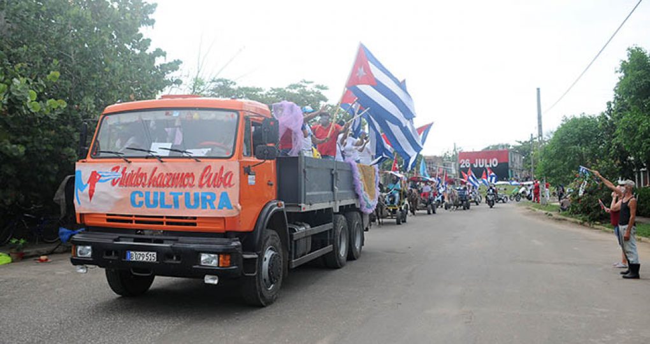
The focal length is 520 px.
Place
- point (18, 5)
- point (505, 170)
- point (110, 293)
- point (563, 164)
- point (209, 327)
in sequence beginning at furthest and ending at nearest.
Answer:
point (505, 170), point (563, 164), point (18, 5), point (110, 293), point (209, 327)

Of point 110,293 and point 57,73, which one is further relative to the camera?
point 57,73

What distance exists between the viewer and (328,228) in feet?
29.5

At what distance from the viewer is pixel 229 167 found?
5.82 metres

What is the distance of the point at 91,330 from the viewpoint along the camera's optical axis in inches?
213

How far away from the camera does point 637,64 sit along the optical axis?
1669 cm

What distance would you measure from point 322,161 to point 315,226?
1079 mm

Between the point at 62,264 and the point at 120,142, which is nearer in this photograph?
the point at 120,142

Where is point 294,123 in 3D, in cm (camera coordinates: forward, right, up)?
(756, -44, 71)

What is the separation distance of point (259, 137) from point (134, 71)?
8.11 m

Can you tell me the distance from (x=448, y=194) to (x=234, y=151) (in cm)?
3207

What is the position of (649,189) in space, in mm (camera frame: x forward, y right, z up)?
(21531, 13514, -729)

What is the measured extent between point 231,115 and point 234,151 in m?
0.52

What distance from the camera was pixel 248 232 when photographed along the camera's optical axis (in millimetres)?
6102

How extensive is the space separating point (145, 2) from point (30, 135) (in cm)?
523

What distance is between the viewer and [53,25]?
12016 mm

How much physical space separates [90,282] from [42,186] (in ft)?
16.4

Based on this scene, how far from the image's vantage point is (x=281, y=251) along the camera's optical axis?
6891mm

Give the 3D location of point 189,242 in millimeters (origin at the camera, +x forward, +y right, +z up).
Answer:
(5762, -1508, -784)

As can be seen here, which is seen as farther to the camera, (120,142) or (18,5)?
(18,5)

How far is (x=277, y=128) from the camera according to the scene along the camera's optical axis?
21.2ft

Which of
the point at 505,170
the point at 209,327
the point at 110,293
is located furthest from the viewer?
the point at 505,170

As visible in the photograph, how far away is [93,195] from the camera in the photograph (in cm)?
616
